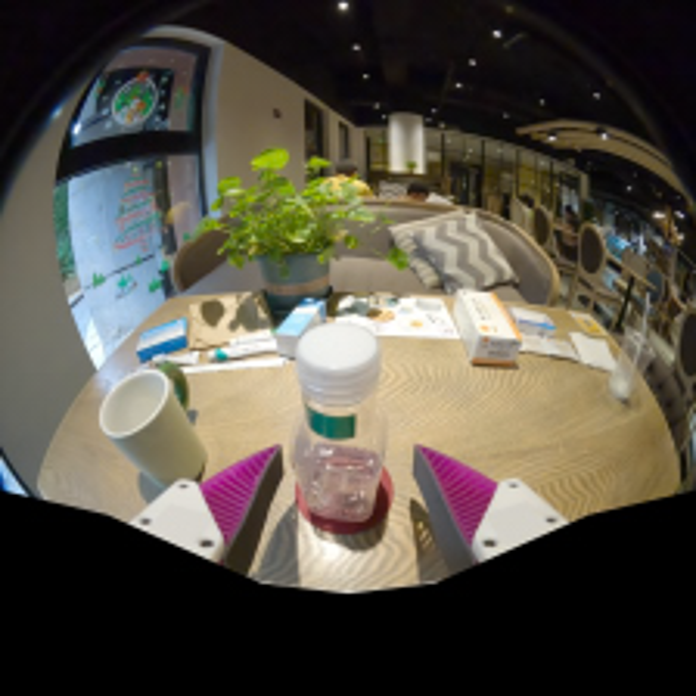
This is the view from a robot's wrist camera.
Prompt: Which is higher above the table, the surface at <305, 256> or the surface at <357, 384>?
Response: the surface at <357, 384>

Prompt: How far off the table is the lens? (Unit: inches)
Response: approx. 9.3 inches

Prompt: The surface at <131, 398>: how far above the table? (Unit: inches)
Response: approx. 3.1 inches

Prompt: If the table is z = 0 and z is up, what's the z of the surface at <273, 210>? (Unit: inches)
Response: approx. 7.5 inches

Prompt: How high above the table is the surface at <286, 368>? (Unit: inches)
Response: approx. 0.0 inches

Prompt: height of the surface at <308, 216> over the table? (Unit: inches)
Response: approx. 7.0 inches

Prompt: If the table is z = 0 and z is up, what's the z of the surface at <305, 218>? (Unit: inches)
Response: approx. 6.9 inches

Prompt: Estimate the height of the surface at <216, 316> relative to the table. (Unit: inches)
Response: approx. 1.2 inches

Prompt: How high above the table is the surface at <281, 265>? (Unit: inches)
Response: approx. 4.1 inches

